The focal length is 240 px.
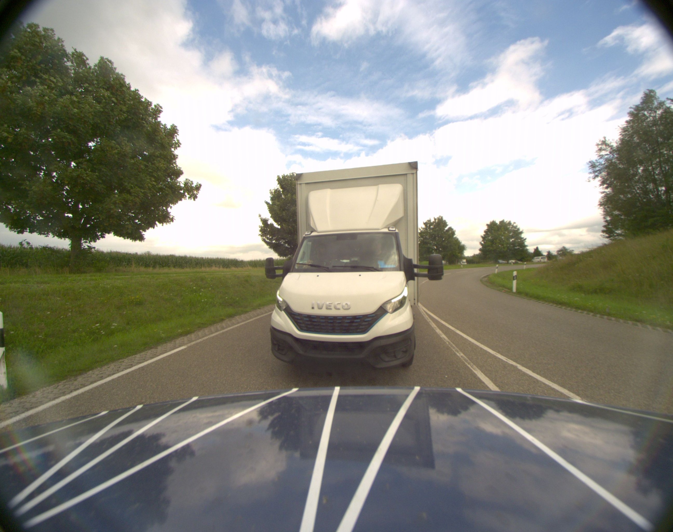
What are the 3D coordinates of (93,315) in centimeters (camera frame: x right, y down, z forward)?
(-626, 120, 606)

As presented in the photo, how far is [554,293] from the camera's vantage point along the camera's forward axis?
1297 centimetres

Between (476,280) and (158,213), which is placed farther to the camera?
(476,280)

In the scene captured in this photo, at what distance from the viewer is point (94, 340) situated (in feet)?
17.7

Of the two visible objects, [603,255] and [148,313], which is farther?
[603,255]

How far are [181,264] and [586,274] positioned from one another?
1378 inches

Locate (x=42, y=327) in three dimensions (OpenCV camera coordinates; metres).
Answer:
(-6.43, 1.28, 5.13)

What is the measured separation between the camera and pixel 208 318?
7544mm

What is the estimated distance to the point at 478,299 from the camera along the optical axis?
10821mm

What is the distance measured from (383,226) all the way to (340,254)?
3.41ft

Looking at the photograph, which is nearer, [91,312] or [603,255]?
[91,312]

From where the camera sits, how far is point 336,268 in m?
4.66

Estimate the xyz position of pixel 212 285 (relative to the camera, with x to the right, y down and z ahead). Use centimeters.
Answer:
(-543, 74, 1022)

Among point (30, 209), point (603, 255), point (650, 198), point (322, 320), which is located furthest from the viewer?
point (650, 198)

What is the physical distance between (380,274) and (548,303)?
10089 mm

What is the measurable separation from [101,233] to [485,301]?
17.6m

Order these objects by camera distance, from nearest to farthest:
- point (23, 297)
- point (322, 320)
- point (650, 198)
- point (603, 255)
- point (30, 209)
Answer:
1. point (322, 320)
2. point (23, 297)
3. point (30, 209)
4. point (603, 255)
5. point (650, 198)

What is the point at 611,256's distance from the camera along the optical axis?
1410 centimetres

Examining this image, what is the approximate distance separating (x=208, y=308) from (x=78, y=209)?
386 inches

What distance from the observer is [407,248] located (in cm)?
471

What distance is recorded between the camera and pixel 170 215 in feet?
42.4

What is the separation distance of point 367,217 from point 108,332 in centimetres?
675

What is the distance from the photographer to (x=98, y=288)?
688 cm
